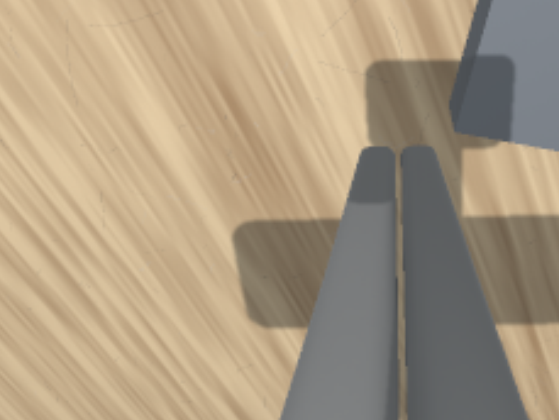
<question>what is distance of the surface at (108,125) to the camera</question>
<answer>About 23.2cm.</answer>
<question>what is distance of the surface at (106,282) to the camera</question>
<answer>About 28.0cm.</answer>
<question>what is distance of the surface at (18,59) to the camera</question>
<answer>About 22.2cm.</answer>
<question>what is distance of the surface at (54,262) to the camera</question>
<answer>About 27.7cm.</answer>
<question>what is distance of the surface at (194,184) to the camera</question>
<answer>About 24.2cm.</answer>
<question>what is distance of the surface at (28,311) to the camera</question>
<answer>About 29.7cm.</answer>
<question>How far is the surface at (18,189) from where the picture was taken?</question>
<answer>About 25.7cm.</answer>
